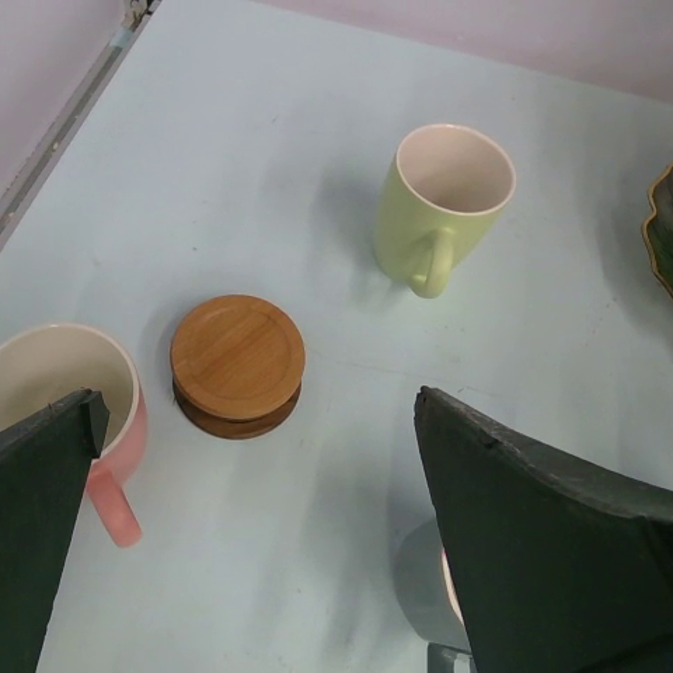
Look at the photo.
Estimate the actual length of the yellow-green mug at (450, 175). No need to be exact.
roughly 5 inches

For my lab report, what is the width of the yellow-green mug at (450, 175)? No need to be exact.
roughly 3 inches

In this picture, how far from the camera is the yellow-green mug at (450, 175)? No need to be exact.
roughly 16 inches

